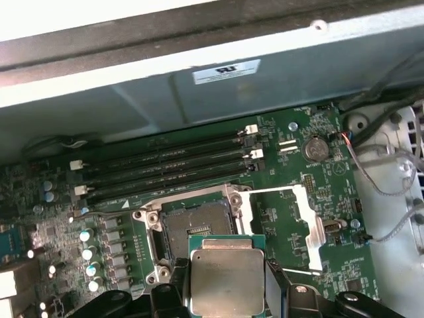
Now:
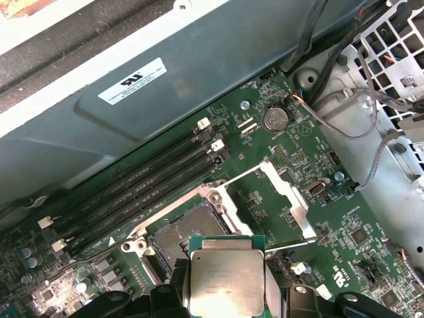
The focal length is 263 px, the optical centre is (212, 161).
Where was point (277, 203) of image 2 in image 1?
[290, 226]
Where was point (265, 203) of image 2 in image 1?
[278, 223]
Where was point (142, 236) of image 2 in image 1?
[156, 210]
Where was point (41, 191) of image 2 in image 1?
[83, 136]
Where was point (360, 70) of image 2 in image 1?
[410, 133]
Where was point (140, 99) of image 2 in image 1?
[217, 87]
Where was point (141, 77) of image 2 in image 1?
[234, 70]
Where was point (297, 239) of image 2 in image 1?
[296, 266]
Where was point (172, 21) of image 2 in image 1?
[303, 37]
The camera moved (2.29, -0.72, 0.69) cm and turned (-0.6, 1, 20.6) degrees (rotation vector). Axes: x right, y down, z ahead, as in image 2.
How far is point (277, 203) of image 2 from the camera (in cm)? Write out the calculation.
Match in image 1: (290, 226)
Lens distortion: small
Without the rotation = (290, 226) rotated by (0.6, -1, -20.6) degrees = (302, 192)
Shift in x = 302 - 277 = 25 px
Pixels from centre = 302 - 212 = 90 px
Depth = (focal length * move right - pixels from centre * move ahead) / shift = (263 * 2.29 - 90 * 0.69) / 25 = (602.27 - 62.1) / 25 = 540.17 / 25 = 21.6 cm
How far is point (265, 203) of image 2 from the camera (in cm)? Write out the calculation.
Match in image 1: (278, 223)
Lens distortion: small
Without the rotation = (278, 223) rotated by (0.6, -1, -20.6) degrees = (290, 194)
Shift in x = 290 - 265 = 25 px
Pixels from centre = 290 - 212 = 78 px
Depth = (focal length * move right - pixels from centre * move ahead) / shift = (263 * 2.29 - 78 * 0.69) / 25 = (602.27 - 53.82) / 25 = 548.45 / 25 = 21.9 cm
